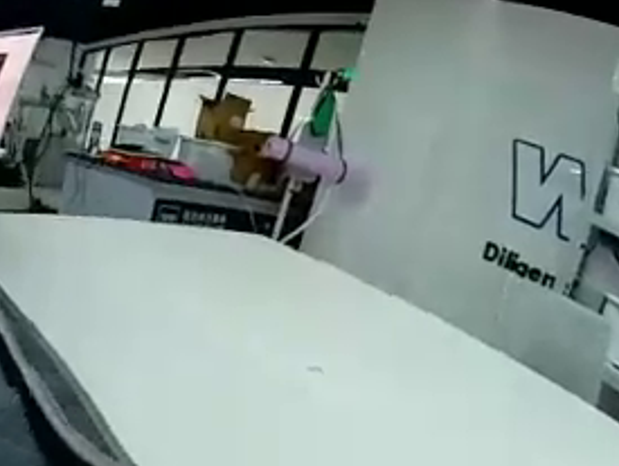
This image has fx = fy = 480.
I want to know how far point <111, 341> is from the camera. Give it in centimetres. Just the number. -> 41.5
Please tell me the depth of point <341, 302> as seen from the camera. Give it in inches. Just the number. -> 33.8
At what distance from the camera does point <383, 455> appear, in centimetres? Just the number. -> 36.9
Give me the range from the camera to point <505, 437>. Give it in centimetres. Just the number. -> 49.3
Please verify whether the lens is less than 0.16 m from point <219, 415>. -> No.
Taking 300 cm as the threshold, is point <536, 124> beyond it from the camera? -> No.
